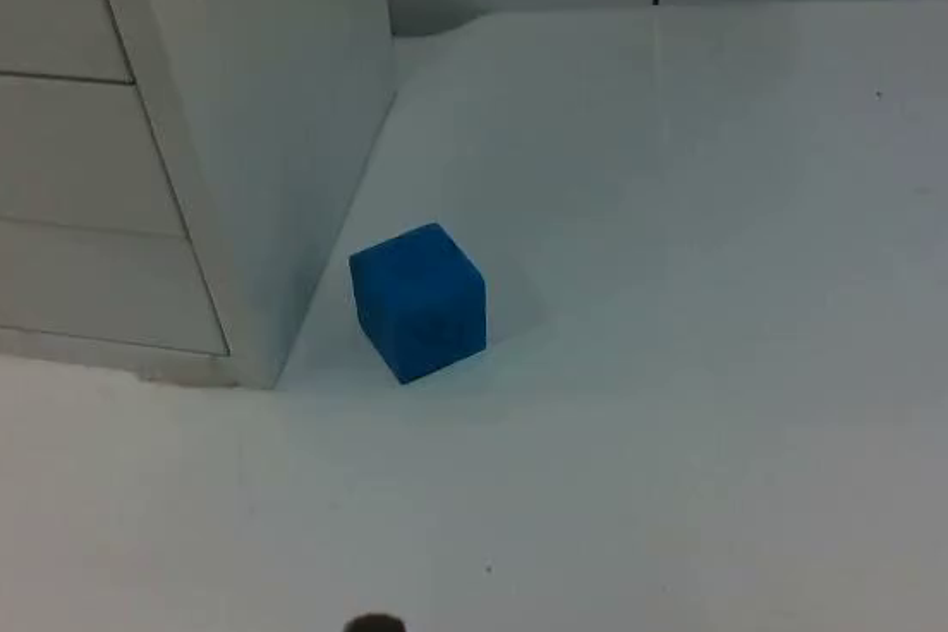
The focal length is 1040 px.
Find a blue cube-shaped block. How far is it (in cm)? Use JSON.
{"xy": [421, 299], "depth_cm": 48.3}
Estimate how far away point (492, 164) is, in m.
0.63
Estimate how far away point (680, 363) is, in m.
0.52
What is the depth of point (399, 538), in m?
0.46
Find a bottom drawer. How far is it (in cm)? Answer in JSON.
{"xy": [38, 277], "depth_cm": 48.0}
